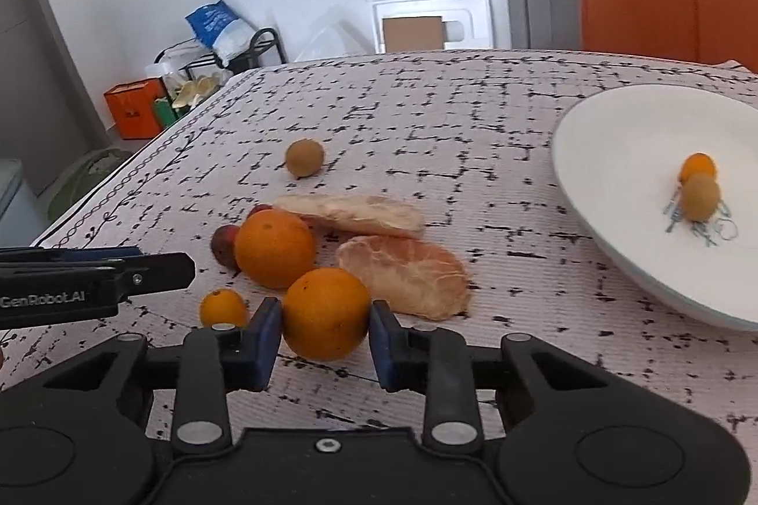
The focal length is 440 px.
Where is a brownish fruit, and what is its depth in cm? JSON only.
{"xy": [223, 238], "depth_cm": 24.0}
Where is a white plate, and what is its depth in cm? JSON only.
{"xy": [621, 149], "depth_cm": 22.5}
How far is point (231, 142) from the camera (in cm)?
38.8
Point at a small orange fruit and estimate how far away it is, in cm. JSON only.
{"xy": [326, 307], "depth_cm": 12.9}
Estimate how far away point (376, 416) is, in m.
0.16
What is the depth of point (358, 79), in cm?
43.2
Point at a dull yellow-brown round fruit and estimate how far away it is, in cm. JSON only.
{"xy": [307, 154], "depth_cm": 29.3}
